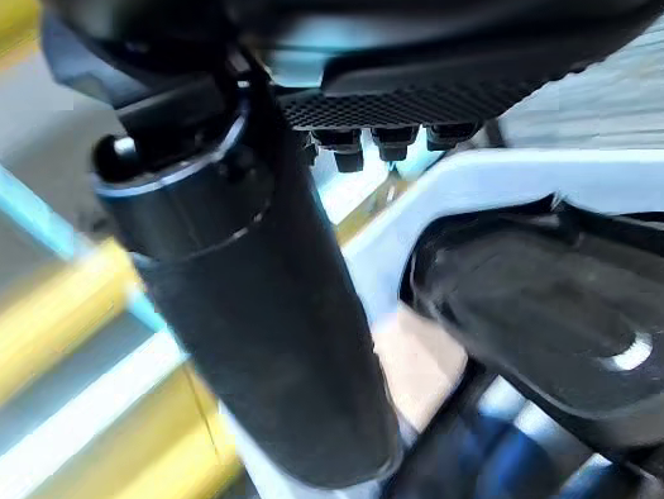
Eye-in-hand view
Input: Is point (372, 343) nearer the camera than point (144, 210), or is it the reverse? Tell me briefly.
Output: The nearer one is point (144, 210).
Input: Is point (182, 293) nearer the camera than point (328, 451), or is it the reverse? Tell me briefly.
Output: The nearer one is point (182, 293).
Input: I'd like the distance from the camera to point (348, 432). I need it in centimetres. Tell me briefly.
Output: Its depth is about 8.1 cm.
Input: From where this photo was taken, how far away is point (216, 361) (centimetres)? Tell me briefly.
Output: About 6.8 cm.
